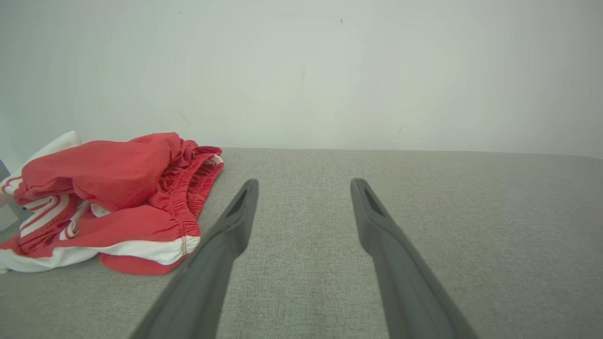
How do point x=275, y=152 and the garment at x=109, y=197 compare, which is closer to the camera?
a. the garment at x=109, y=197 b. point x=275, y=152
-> a
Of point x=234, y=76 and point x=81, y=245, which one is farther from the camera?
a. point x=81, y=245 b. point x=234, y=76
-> b
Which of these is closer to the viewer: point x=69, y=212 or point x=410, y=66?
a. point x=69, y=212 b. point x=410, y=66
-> a
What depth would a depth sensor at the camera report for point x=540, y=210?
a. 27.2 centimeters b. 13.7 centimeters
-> a
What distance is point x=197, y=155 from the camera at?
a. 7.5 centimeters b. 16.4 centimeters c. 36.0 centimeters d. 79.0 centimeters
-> c
